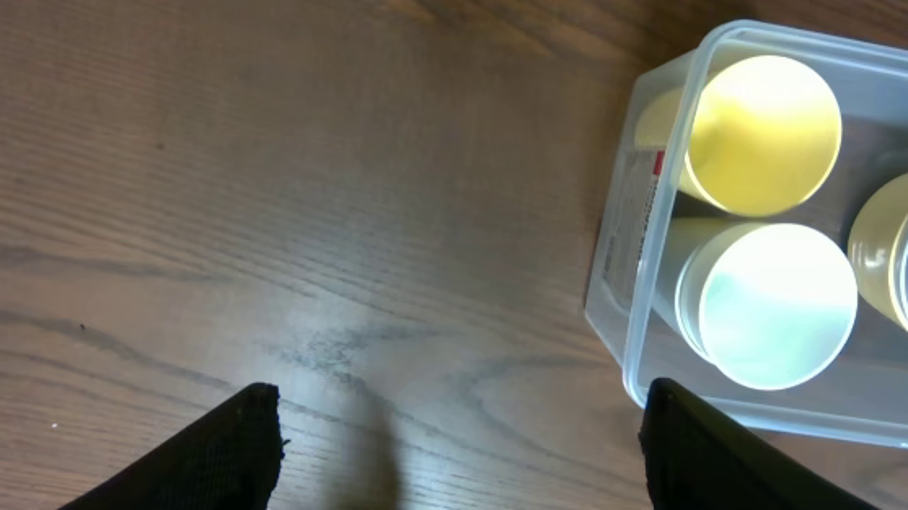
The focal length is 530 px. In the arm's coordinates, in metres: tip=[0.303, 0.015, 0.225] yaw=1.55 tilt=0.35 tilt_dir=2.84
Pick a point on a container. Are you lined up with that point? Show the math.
Container: pixel (887, 398)
Where the gripper would land: (411, 227)
Error right in the image ≈ 0.340 m
Error up in the image ≈ -0.123 m
Image right, in the arm's axes = (cos(yaw), sin(yaw)) = (cos(1.55), sin(1.55)) = (0.021, 1.000)
Image up, in the arm's axes = (-sin(yaw), cos(yaw)) = (-1.000, 0.021)
Move = error right × image right + error up × image up = 0.340 × (0.021, 1.000) + (-0.123) × (-1.000, 0.021) = (0.130, 0.337) m
New position = tip + move = (0.303, 0.015) + (0.130, 0.337) = (0.433, 0.352) m
Distance to move = √(0.130² + 0.337²) = 0.361 m
Lined up (within 0.02 m)? 0.361 ≥ 0.02, so no
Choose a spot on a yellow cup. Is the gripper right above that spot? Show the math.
Yellow cup: pixel (766, 121)
Where the gripper would land: (411, 227)
Error right in the image ≈ 0.188 m
Error up in the image ≈ 0.066 m
Image right, in the arm's axes = (cos(yaw), sin(yaw)) = (cos(1.55), sin(1.55)) = (0.021, 1.000)
Image up, in the arm's axes = (-sin(yaw), cos(yaw)) = (-1.000, 0.021)
Move = error right × image right + error up × image up = 0.188 × (0.021, 1.000) + 0.066 × (-1.000, 0.021) = (-0.062, 0.189) m
New position = tip + move = (0.303, 0.015) + (-0.062, 0.189) = (0.241, 0.204) m
Distance to move = √((-0.062)² + 0.189²) = 0.199 m
Lined up (within 0.02 m)? 0.199 ≥ 0.02, so no
